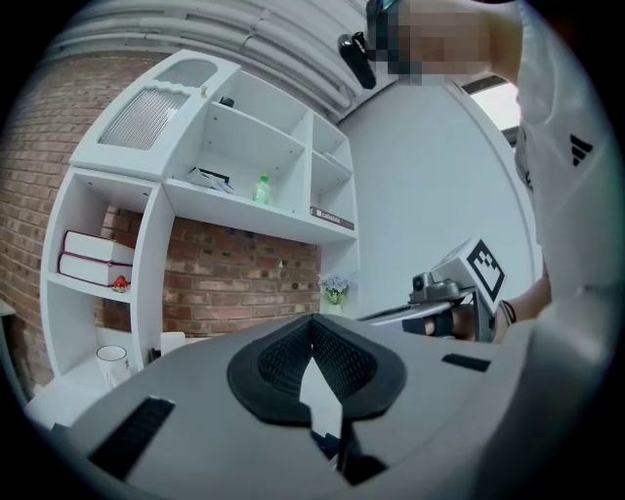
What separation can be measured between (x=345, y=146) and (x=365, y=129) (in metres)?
0.550

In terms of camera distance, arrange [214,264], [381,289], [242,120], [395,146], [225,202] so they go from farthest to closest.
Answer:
[395,146] > [381,289] > [214,264] > [242,120] > [225,202]

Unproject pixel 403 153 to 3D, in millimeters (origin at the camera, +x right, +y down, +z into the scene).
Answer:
(592, -582, 754)

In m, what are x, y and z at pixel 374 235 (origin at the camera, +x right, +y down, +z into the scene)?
(0.383, -0.057, 0.838)

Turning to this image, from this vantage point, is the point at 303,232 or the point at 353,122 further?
the point at 353,122

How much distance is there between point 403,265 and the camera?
26.47 inches

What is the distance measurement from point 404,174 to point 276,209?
31.46 inches

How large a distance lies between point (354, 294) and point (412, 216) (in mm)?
509

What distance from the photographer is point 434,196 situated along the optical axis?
1.954ft

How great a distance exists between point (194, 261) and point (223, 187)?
0.344 metres

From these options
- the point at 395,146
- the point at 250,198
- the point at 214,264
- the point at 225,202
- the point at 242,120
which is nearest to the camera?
the point at 225,202

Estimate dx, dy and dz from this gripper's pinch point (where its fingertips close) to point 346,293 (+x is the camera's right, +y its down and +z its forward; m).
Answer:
(0.148, 0.157, 0.505)

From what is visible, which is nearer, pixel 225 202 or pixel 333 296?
pixel 225 202

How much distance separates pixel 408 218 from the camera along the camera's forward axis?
27.22 inches

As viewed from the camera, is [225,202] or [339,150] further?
[339,150]

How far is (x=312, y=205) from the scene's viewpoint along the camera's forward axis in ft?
2.758

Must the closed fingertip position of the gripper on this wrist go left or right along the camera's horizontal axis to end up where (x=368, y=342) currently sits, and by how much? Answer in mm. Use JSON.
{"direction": "right", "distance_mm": 21}

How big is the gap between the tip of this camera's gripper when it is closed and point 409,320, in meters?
0.072

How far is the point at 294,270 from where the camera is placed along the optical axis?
77.8cm

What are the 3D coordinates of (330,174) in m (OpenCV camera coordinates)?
(0.101, -0.356, 0.691)

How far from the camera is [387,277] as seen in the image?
2.368 ft

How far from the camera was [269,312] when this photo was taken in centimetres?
65.4

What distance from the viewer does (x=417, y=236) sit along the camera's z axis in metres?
0.642

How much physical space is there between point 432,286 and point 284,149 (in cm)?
65.2

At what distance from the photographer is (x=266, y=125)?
1.409 ft

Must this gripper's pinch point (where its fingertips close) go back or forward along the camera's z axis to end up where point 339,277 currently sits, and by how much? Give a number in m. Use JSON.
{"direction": "forward", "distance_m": 0.479}

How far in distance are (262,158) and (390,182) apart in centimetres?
74.4
